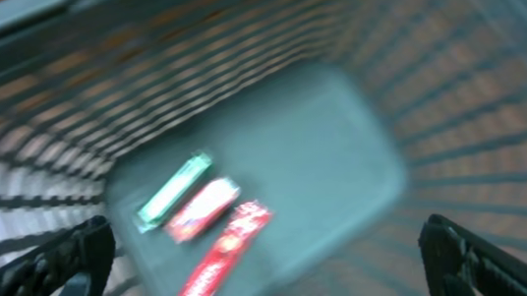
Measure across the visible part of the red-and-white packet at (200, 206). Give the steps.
Physical span ≈ 3.4 cm
Edges: (192, 198), (213, 220)
Apparent span = √((213 - 192)² + (220 - 198)²) = 30 px
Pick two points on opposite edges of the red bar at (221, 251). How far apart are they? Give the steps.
Physical span ≈ 3.4 cm
Edges: (213, 245), (236, 262)
Apparent span = √((236 - 213)² + (262 - 245)²) = 29 px
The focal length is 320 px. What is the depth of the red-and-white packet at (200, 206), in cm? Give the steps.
Distance from the camera = focal length · physical span / apparent span = 320 · 3.4 / 30 = 36.3 cm
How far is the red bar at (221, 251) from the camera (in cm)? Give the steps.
Distance from the camera = focal length · physical span / apparent span = 320 · 3.4 / 29 = 37.5 cm
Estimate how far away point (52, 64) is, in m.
0.206
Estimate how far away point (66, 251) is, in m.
0.074
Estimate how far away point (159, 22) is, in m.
0.232
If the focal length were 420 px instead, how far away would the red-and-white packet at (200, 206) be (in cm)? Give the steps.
Distance from the camera = focal length · physical span / apparent span = 420 · 3.4 / 30 = 47.6 cm
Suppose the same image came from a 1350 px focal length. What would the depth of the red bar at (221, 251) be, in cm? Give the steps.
Distance from the camera = focal length · physical span / apparent span = 1350 · 3.4 / 29 = 158.3 cm
